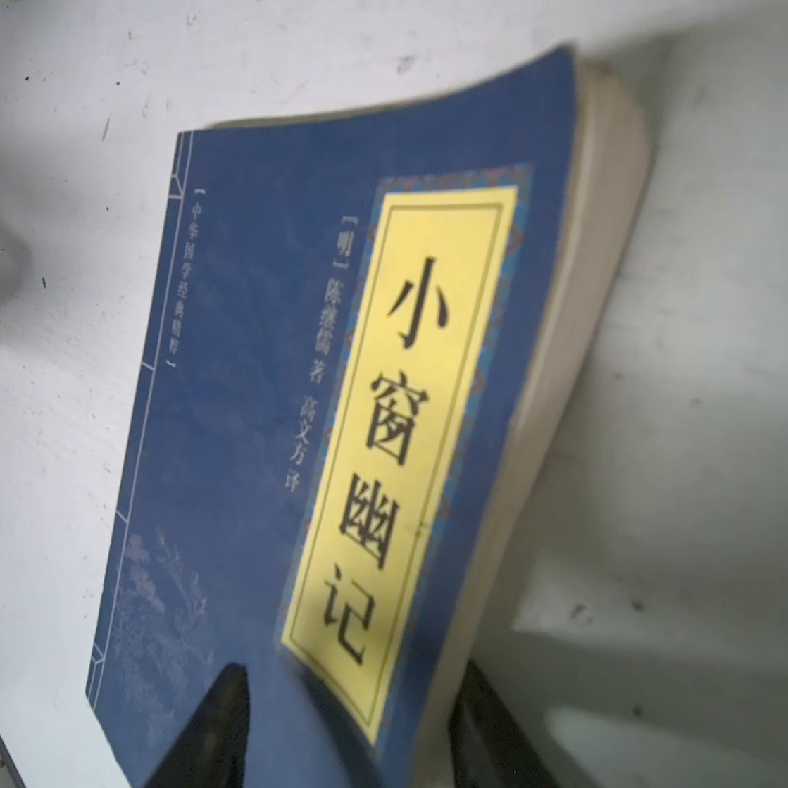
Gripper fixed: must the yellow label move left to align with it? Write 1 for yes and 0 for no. 1
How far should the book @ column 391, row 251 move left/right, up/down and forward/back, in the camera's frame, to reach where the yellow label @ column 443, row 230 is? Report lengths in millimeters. 8mm right, 1mm up and 8mm back
